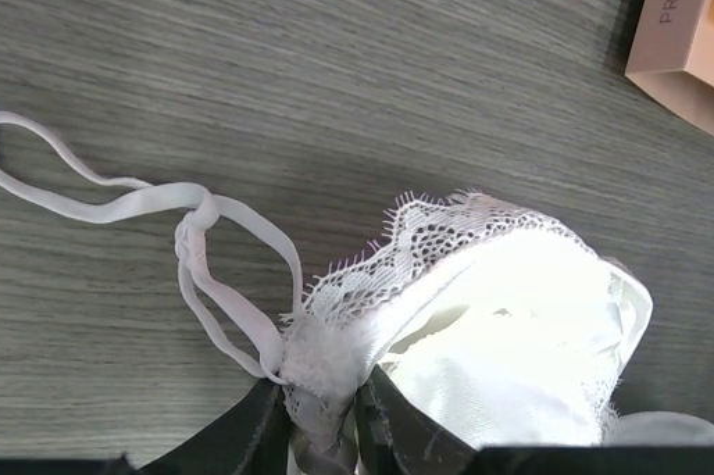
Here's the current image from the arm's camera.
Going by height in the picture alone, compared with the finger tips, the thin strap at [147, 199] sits higher.
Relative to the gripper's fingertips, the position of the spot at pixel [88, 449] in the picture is lower.
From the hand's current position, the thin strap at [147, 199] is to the left.
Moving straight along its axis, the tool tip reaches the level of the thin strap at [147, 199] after 4 centimeters.
